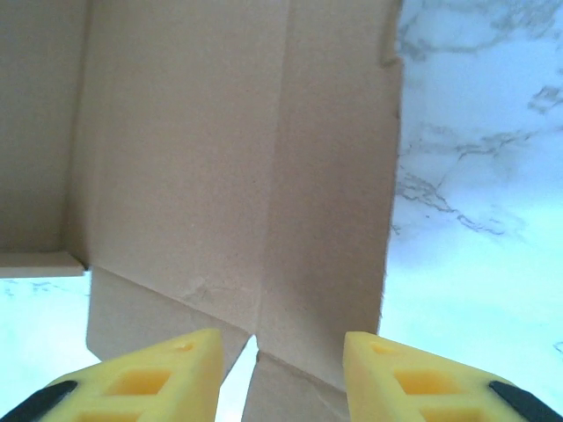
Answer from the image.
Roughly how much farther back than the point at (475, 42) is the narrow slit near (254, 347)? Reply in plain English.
0.033 m farther.
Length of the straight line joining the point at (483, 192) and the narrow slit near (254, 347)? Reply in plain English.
I get 0.144 m.
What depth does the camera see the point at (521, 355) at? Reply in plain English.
Its depth is about 0.150 m.
